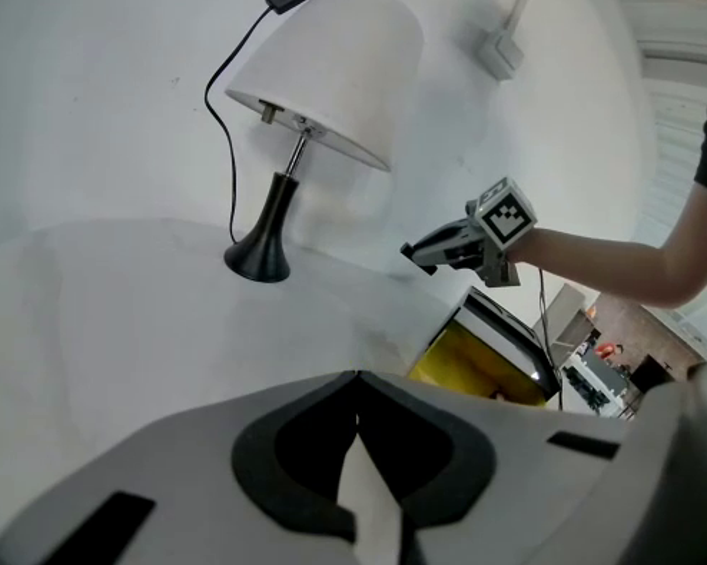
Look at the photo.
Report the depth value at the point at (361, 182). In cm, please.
Around 39.2 centimeters.
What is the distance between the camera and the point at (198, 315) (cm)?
Around 18.5 centimeters.
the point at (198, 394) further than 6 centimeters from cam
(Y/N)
Y.
